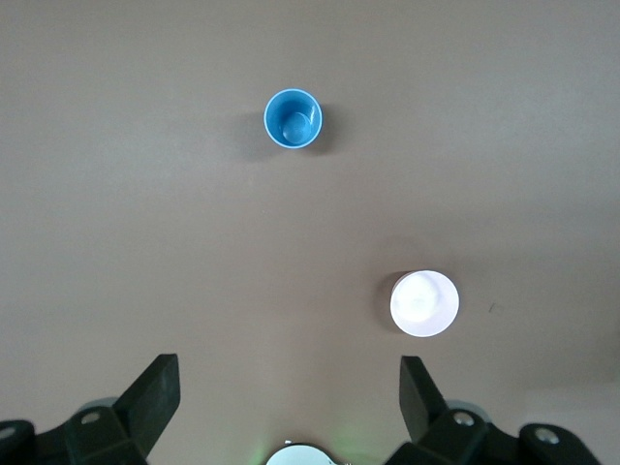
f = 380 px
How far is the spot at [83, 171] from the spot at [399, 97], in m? 0.557
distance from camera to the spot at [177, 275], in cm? 67.7
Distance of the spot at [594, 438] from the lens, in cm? 74.5
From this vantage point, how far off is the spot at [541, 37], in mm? 619
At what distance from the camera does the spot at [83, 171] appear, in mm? 645
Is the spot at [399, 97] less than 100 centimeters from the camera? yes
